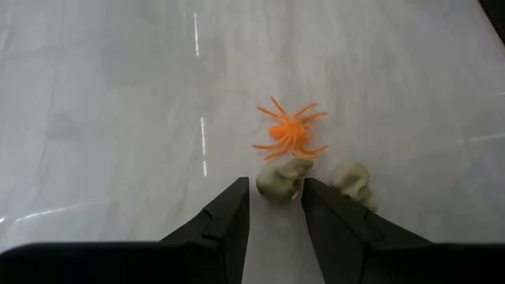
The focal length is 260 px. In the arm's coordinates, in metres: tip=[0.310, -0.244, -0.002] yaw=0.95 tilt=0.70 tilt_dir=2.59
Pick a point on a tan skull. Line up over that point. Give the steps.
Tan skull: pixel (281, 177)
Going straight down, the gripper lands at: (278, 188)
Gap right in the picture ≈ 0.002 m
Gap up in the picture ≈ 0.005 m
Picture right, in the arm's axes = (cos(yaw), sin(yaw)) = (cos(0.95), sin(0.95)) = (0.582, 0.813)
Picture up, in the arm's axes = (-sin(yaw), cos(yaw)) = (-0.813, 0.582)
Move = gap right × picture right + gap up × picture up = 0.002 × (0.582, 0.813) + 0.005 × (-0.813, 0.582) = (-0.003, 0.005) m
Target = tip + move = (0.310, -0.244) + (-0.003, 0.005) = (0.307, -0.239) m
Distance to move = √((-0.003)² + 0.005²) = 0.006 m
Lined up before moving (within 0.02 m)? 0.006 < 0.02, so yes
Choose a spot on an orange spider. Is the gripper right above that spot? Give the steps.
Orange spider: pixel (288, 132)
Going straight down, the gripper lands at: (278, 188)
Gap right in the picture ≈ 0.006 m
Gap up in the picture ≈ 0.026 m
Picture right, in the arm's axes = (cos(yaw), sin(yaw)) = (cos(0.95), sin(0.95)) = (0.582, 0.813)
Picture up, in the arm's axes = (-sin(yaw), cos(yaw)) = (-0.813, 0.582)
Move = gap right × picture right + gap up × picture up = 0.006 × (0.582, 0.813) + 0.026 × (-0.813, 0.582) = (-0.018, 0.020) m
Target = tip + move = (0.310, -0.244) + (-0.018, 0.020) = (0.292, -0.224) m
Distance to move = √((-0.018)² + 0.020²) = 0.027 m
Lined up (within 0.02 m)? 0.027 ≥ 0.02, so no
